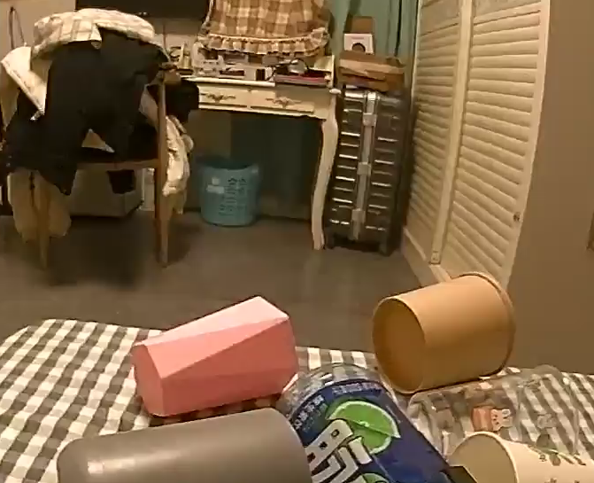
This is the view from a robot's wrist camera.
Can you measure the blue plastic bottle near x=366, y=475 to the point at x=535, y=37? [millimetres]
Estimated: 1413 mm.
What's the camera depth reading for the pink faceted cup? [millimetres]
Looks like 324 mm.
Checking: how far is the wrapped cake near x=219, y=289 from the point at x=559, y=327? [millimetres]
I can't see the wrapped cake here.
